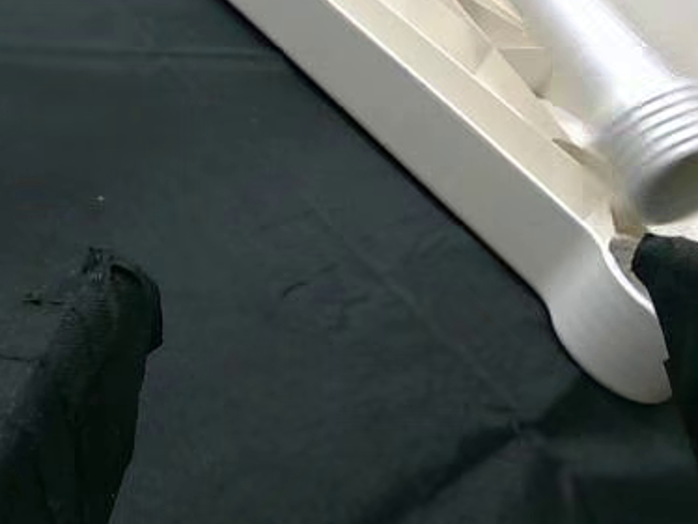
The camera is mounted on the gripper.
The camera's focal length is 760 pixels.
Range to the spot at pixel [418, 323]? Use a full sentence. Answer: The spot at pixel [418, 323] is at a depth of 26.1 cm.
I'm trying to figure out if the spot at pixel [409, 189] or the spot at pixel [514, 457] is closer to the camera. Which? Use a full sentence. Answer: Of the spot at pixel [409, 189] and the spot at pixel [514, 457], nearest the camera position is the spot at pixel [514, 457].
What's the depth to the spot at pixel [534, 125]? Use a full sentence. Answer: The distance between the camera and the spot at pixel [534, 125] comes out to 36.1 cm.
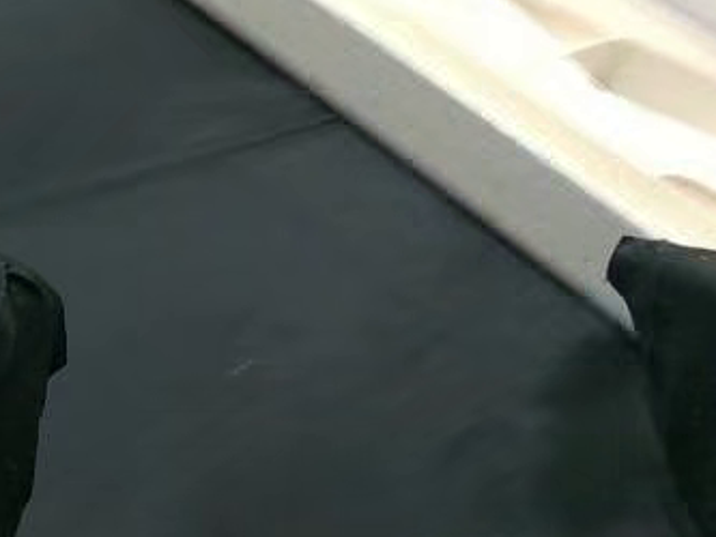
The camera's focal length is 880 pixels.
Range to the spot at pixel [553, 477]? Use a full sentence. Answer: The spot at pixel [553, 477] is at a depth of 25.3 cm.
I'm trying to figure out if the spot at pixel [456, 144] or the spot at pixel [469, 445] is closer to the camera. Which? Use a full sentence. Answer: Of the spot at pixel [456, 144] and the spot at pixel [469, 445], nearest the camera position is the spot at pixel [469, 445].
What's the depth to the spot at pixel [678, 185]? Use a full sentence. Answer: The distance between the camera and the spot at pixel [678, 185] comes out to 36.7 cm.
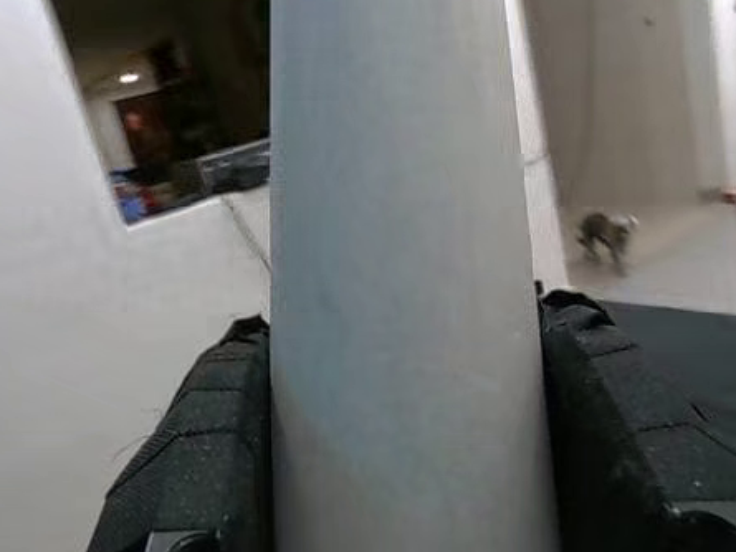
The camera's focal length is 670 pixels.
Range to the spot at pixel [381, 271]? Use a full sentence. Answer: The spot at pixel [381, 271] is at a depth of 7.5 cm.
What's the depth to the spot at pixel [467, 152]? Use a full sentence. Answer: The distance between the camera and the spot at pixel [467, 152] comes out to 7.8 cm.
